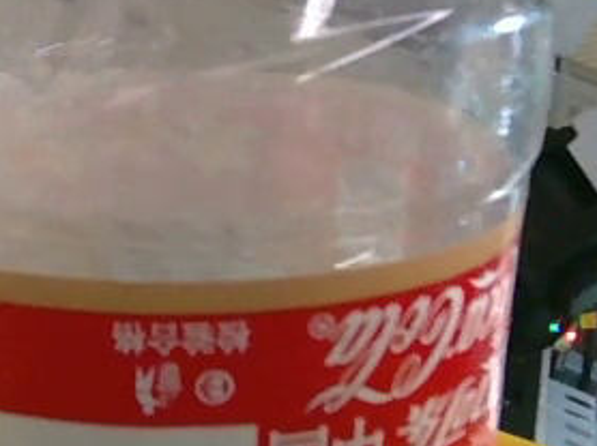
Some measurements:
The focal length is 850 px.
Prompt: Give me the range from the camera to the point at (54,138). Give it in cm.
Response: 5.5 centimeters

Prompt: camera to the point at (486,369) distance pls
Give it in cm.
Response: 6.4 centimeters

Prompt: Tell me the distance between the point at (54,138) and the point at (559,157). Give it in cm.
Response: 44.9 centimeters

